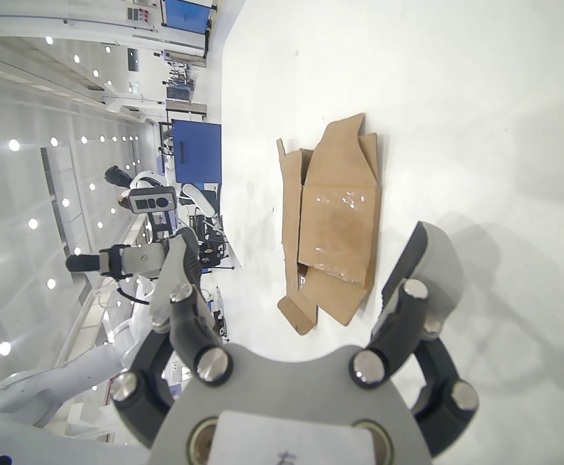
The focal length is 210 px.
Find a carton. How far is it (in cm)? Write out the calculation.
Location: (332, 186)
Opposite edges: (328, 124), (330, 314)
Size in pixels = sqrt((330 - 328)**2 + (314 - 124)**2) = 190 px
Real size ~ 17.3 cm
Depth = focal length * real size / size in pixels = 210 * 17.3 / 190 = 19.1 cm
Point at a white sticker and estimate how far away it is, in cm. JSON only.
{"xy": [243, 438], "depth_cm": 4.4}
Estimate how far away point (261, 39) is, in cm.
34.3
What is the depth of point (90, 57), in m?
4.711
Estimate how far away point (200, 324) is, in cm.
7.3
